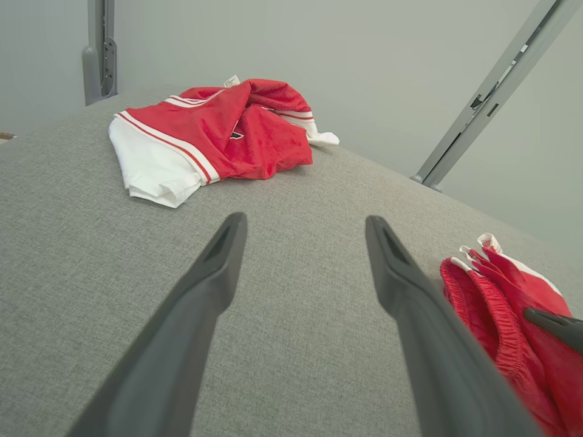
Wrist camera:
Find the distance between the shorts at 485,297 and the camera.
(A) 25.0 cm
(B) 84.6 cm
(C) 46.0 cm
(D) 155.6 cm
(A)
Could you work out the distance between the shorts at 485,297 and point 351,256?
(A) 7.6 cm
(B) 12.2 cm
(B)
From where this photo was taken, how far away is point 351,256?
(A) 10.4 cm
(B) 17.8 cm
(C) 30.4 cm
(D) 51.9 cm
(C)
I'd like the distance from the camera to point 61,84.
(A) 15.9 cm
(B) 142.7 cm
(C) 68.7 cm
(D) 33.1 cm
(C)
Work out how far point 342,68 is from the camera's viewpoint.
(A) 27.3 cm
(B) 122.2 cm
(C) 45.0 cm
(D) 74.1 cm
(D)
